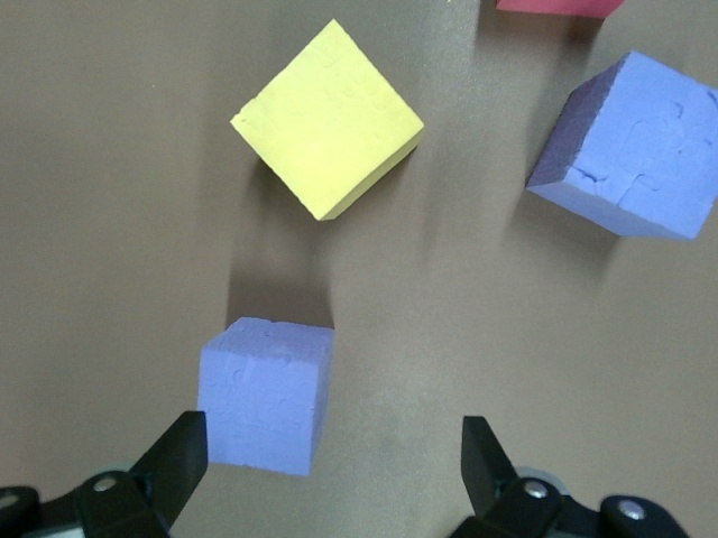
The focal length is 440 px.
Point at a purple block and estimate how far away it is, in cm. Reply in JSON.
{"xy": [266, 393], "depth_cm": 20.9}
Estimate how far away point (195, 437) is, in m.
0.141
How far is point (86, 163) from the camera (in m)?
0.258
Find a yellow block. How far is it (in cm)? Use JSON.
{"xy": [328, 118], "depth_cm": 18.9}
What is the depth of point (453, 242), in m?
0.252
